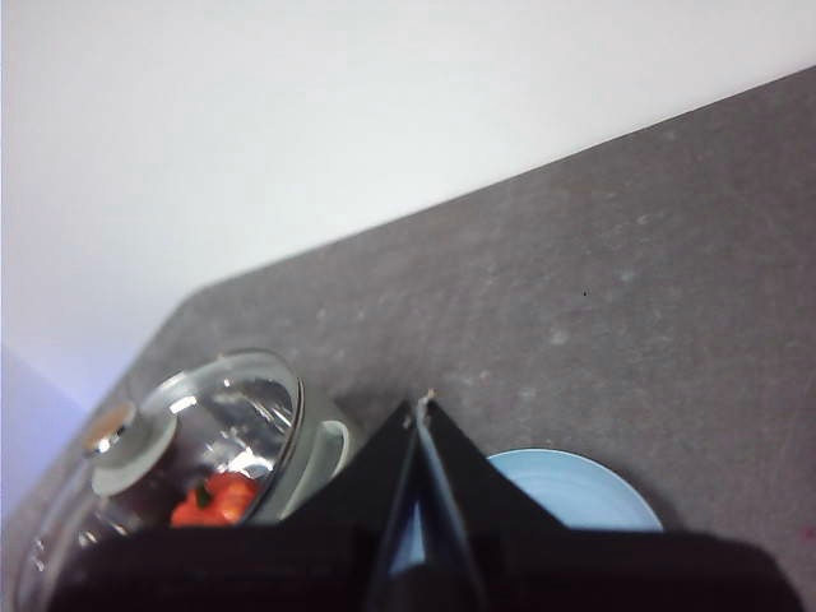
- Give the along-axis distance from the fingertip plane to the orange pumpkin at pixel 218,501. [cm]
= 22.0
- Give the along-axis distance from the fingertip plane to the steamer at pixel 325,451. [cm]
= 20.7
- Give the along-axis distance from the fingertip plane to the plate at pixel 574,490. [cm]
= 20.1
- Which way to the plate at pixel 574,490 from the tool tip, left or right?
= right
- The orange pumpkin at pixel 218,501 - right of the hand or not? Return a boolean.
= False
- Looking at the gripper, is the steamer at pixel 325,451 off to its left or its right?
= left
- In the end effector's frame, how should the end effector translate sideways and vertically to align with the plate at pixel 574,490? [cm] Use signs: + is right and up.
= [10.5, -18.5]
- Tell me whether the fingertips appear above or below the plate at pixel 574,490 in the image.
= Above
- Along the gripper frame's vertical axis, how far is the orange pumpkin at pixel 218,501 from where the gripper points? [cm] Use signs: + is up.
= -21.0
